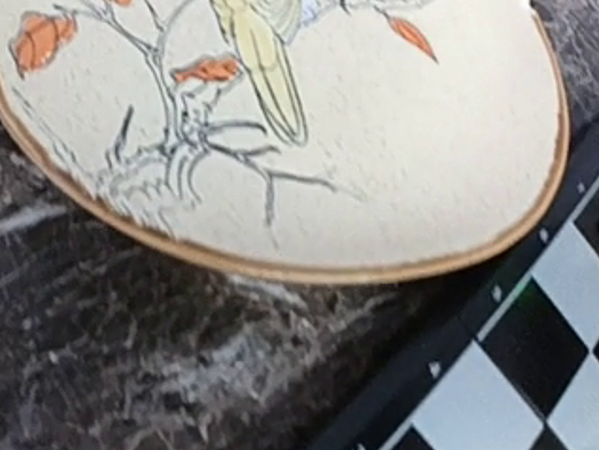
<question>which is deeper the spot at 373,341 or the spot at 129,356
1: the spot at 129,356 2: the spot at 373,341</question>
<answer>2</answer>
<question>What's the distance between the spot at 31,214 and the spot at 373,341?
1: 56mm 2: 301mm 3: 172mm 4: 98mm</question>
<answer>4</answer>
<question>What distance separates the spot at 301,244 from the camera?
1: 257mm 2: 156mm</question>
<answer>2</answer>
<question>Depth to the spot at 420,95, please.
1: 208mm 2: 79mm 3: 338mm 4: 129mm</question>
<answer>1</answer>
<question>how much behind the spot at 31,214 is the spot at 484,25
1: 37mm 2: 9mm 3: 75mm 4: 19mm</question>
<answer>3</answer>
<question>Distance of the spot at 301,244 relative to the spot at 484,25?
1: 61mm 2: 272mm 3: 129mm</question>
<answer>3</answer>
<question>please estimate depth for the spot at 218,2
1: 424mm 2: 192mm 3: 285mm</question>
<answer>2</answer>
